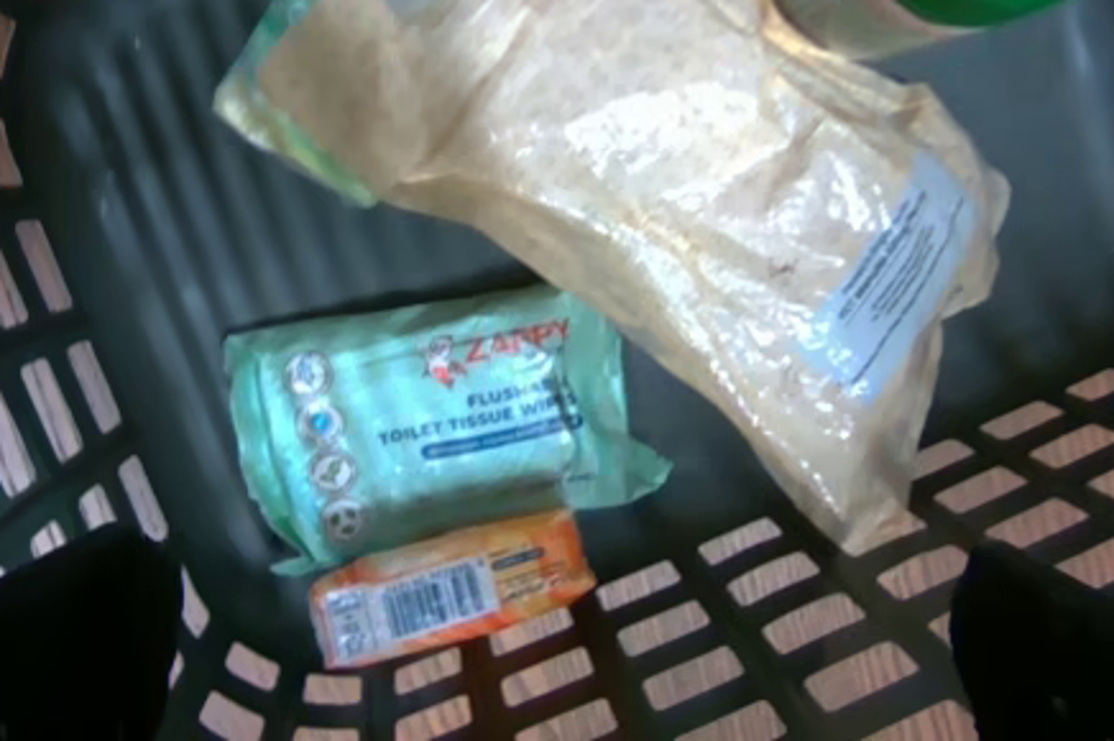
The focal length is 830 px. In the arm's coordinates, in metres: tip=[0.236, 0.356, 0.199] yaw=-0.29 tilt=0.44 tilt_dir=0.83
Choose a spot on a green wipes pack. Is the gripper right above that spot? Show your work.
Green wipes pack: at (433, 417)
Where the gripper would land: (446, 362)
Gap right in the picture ≈ -0.004 m
Gap up in the picture ≈ -0.017 m
Picture right, in the arm's axes = (cos(yaw), sin(yaw)) = (cos(-0.29), sin(-0.29)) = (0.958, -0.286)
Picture up, in the arm's axes = (-sin(yaw), cos(yaw)) = (0.286, 0.958)
Move = gap right * picture right + gap up * picture up = -0.004 * (0.958, -0.286) + (-0.017) * (0.286, 0.958) = (-0.009, -0.015) m
Target = tip + move = (0.236, 0.356) + (-0.009, -0.015) = (0.227, 0.341) m
Length of the move = sqrt((-0.009)^2 + (-0.015)^2) = 0.017 m
Lined up (within 0.02 m)? 0.017 < 0.02, so yes
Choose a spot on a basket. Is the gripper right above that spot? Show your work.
Basket: at (19, 228)
Where the gripper would land: (446, 362)
Gap right in the picture ≈ -0.114 m
Gap up in the picture ≈ 0.038 m
Picture right, in the arm's axes = (cos(yaw), sin(yaw)) = (cos(-0.29), sin(-0.29)) = (0.958, -0.286)
Picture up, in the arm's axes = (-sin(yaw), cos(yaw)) = (0.286, 0.958)
Move = gap right * picture right + gap up * picture up = -0.114 * (0.958, -0.286) + 0.038 * (0.286, 0.958) = (-0.098, 0.069) m
Target = tip + move = (0.236, 0.356) + (-0.098, 0.069) = (0.138, 0.425) m
Length of the move = sqrt((-0.098)^2 + 0.069^2) = 0.120 m
Lined up (within 0.02 m)? 0.120 >= 0.02, so no
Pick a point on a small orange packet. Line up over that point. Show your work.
Small orange packet: at (448, 588)
Where the gripper would land: (446, 362)
Gap right in the picture ≈ -0.002 m
Gap up in the picture ≈ -0.058 m
Picture right, in the arm's axes = (cos(yaw), sin(yaw)) = (cos(-0.29), sin(-0.29)) = (0.958, -0.286)
Picture up, in the arm's axes = (-sin(yaw), cos(yaw)) = (0.286, 0.958)
Move = gap right * picture right + gap up * picture up = -0.002 * (0.958, -0.286) + (-0.058) * (0.286, 0.958) = (-0.019, -0.055) m
Target = tip + move = (0.236, 0.356) + (-0.019, -0.055) = (0.217, 0.301) m
Length of the move = sqrt((-0.019)^2 + (-0.055)^2) = 0.058 m
Lined up before moving (within 0.02 m)? 0.058 >= 0.02, so no
